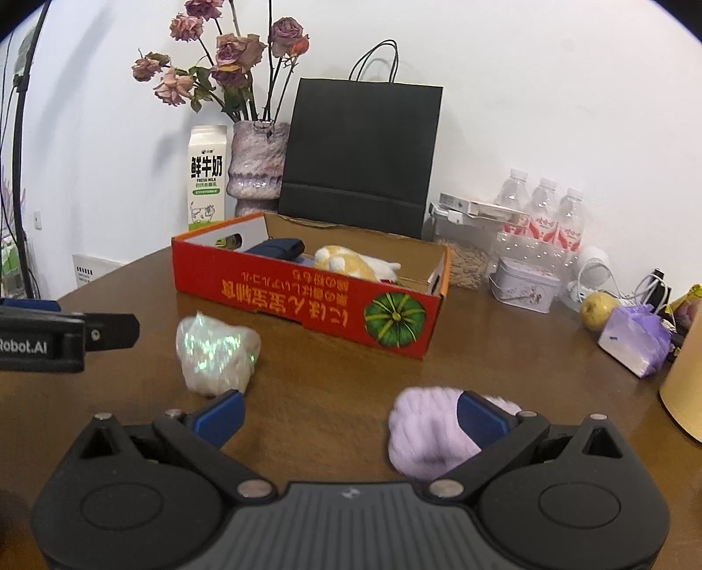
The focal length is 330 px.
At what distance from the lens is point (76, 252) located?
892 mm

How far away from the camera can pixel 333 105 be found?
18.07 inches

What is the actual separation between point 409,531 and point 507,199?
607mm

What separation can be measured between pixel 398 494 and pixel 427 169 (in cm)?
49.1

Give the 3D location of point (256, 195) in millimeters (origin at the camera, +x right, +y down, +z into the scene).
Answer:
(-172, -214, 534)

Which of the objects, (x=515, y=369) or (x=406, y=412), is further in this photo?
(x=515, y=369)

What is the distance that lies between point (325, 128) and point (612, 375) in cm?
57.5

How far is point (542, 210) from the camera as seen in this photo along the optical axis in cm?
51.9

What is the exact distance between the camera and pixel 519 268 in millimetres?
481

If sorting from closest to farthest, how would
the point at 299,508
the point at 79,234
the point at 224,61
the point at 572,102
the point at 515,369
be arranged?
the point at 299,508
the point at 515,369
the point at 224,61
the point at 572,102
the point at 79,234

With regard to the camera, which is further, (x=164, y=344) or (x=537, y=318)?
(x=537, y=318)

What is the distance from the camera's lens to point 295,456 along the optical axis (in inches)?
7.75

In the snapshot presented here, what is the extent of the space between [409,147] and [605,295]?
404 mm

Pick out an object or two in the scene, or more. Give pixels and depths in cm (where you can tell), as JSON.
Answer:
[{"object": "red cardboard box", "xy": [303, 303], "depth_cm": 32.9}, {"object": "apple", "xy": [597, 309], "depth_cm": 41.8}, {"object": "yellow-white plush toy", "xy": [351, 262], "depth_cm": 35.5}, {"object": "purple bag", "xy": [634, 336]}, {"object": "tin", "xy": [524, 285], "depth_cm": 47.5}, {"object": "dark blue pouch", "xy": [277, 247], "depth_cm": 42.3}]

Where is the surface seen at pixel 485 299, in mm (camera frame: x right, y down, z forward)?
(214, -27, 497)

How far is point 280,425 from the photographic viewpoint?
0.721 ft

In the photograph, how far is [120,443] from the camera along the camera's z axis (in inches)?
2.40

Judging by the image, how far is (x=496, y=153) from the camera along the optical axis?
51.8cm
